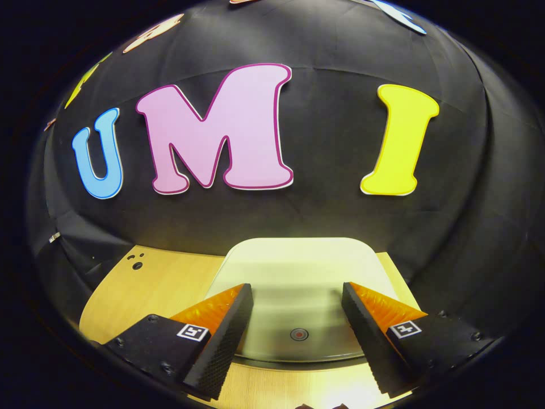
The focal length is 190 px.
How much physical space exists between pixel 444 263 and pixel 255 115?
0.761 metres

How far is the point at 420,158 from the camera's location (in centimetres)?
29.8

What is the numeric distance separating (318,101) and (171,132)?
30.4cm

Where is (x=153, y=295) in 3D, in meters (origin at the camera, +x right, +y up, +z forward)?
(-0.413, -0.331, 0.436)

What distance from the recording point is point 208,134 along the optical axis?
0.324 meters

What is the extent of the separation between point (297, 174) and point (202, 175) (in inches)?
8.17

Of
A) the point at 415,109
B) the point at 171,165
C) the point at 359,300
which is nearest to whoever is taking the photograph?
the point at 359,300

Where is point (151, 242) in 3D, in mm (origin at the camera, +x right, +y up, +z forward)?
(-505, -170, 614)

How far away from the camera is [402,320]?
6.1cm

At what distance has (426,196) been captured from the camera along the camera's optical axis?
13.86 inches

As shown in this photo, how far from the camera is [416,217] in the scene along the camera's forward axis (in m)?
0.395

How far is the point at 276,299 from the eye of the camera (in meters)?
0.160

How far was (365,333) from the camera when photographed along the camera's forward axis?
0.068 meters

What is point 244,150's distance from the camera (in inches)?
13.48

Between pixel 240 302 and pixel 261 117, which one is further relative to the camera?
pixel 261 117

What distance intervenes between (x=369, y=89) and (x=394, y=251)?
55.4 centimetres

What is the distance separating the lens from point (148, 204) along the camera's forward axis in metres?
0.453

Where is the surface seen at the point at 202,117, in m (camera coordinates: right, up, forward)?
(-0.142, 0.194, 0.302)

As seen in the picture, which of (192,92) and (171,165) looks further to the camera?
(171,165)

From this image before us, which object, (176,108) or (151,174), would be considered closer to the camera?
(176,108)

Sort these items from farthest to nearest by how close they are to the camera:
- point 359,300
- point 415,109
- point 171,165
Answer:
1. point 171,165
2. point 415,109
3. point 359,300

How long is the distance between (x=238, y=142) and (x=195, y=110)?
12.3 cm
